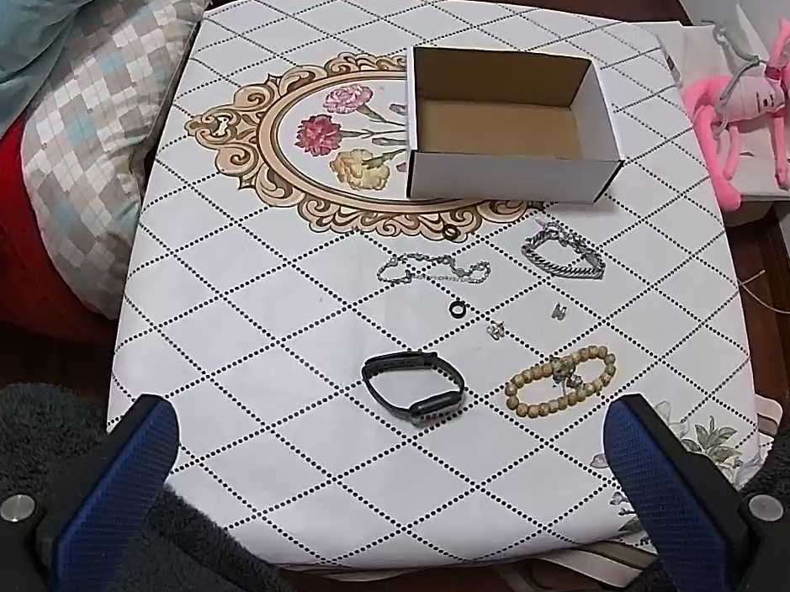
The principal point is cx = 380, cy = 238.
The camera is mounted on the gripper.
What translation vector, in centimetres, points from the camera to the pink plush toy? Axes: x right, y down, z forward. (74.4, -31.2, 71.1)
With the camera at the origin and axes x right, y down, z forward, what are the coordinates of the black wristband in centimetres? (1.2, 8.5, 38.0)
